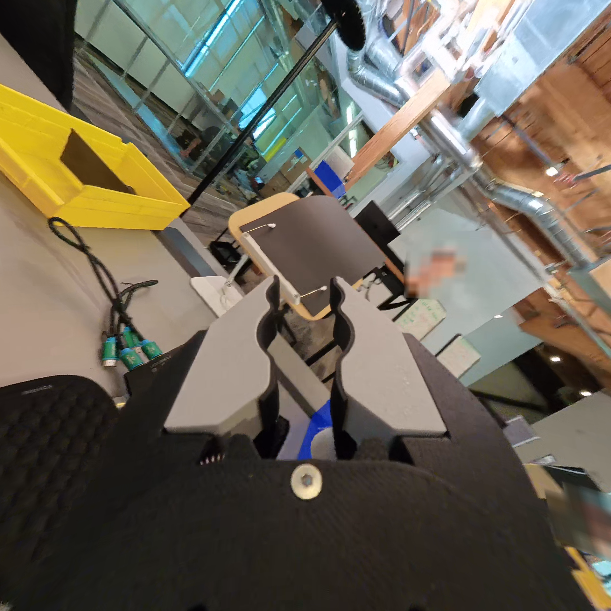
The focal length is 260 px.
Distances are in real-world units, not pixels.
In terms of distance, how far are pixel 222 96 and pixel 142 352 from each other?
575.3cm

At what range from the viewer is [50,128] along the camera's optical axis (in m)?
0.490

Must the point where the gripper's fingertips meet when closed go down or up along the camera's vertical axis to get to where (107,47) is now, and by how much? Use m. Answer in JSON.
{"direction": "up", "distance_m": 3.964}

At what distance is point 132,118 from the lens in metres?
3.423

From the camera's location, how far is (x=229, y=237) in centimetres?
329.1

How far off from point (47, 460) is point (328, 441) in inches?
10.83

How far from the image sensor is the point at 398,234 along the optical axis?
181.5cm

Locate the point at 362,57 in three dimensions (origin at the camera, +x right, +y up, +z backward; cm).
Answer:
(67.4, 291.7, -301.0)

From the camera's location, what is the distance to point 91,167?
0.531 metres

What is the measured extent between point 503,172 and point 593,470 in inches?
223.55

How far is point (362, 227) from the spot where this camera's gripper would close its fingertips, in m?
1.923

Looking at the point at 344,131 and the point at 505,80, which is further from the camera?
the point at 344,131

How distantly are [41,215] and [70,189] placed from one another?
0.426 ft

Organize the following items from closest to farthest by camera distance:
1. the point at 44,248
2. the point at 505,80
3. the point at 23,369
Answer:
1. the point at 23,369
2. the point at 44,248
3. the point at 505,80

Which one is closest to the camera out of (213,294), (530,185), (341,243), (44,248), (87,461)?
(87,461)

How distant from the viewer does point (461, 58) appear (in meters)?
1.976

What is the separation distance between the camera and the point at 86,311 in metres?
0.379

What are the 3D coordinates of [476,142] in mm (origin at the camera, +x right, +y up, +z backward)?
(2164, 2060, -3237)

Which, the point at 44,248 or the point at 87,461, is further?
the point at 44,248

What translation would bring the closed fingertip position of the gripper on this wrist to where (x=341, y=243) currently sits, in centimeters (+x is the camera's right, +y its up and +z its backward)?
(10.5, 16.8, -60.0)

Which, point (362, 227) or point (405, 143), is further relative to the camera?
point (405, 143)

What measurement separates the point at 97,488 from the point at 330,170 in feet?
6.341

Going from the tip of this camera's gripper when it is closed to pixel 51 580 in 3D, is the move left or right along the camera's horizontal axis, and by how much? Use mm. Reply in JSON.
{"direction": "left", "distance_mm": 41}

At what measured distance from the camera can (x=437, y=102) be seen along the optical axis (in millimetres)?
2472

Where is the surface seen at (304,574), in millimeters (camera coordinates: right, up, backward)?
(0, -41, -39)

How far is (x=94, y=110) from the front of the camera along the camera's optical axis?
2.683 metres

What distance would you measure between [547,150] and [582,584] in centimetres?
416.4
